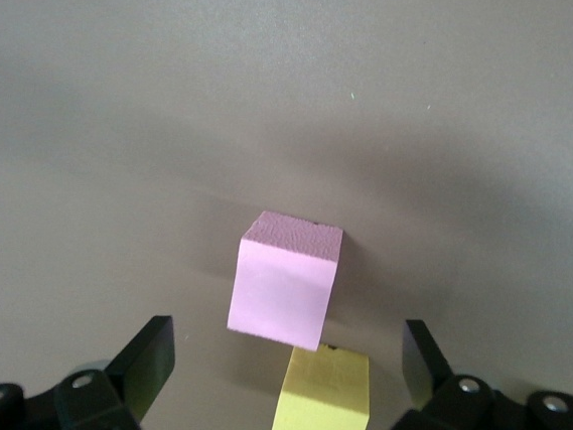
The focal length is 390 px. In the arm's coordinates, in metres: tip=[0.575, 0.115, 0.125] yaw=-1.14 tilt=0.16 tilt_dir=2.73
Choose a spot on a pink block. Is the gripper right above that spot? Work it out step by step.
Pink block: at (288, 254)
Where the gripper would land: (310, 272)
Gap right in the picture ≈ -0.013 m
Gap up in the picture ≈ 0.012 m
Picture right, in the arm's axes = (cos(yaw), sin(yaw)) = (cos(-1.14), sin(-1.14)) = (0.418, -0.909)
Picture up, in the arm's axes = (-sin(yaw), cos(yaw)) = (0.909, 0.418)
Move = gap right × picture right + gap up × picture up = -0.013 × (0.418, -0.909) + 0.012 × (0.909, 0.418) = (0.005, 0.017) m
Target = tip + move = (0.575, 0.115) + (0.005, 0.017) = (0.580, 0.132) m
Distance to move = √(0.005² + 0.017²) = 0.018 m
Lined up (within 0.02 m)? 0.018 < 0.02, so yes
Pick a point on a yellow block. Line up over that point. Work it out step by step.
Yellow block: at (324, 392)
Where the gripper would land: (310, 272)
Gap right in the picture ≈ 0.005 m
Gap up in the picture ≈ -0.089 m
Picture right, in the arm's axes = (cos(yaw), sin(yaw)) = (cos(-1.14), sin(-1.14)) = (0.418, -0.909)
Picture up, in the arm's axes = (-sin(yaw), cos(yaw)) = (0.909, 0.418)
Move = gap right × picture right + gap up × picture up = 0.005 × (0.418, -0.909) + (-0.089) × (0.909, 0.418) = (-0.079, -0.042) m
Target = tip + move = (0.575, 0.115) + (-0.079, -0.042) = (0.496, 0.073) m
Distance to move = √((-0.079)² + (-0.042)²) = 0.089 m
Lined up to begin with (within 0.02 m)? 0.089 ≥ 0.02, so no
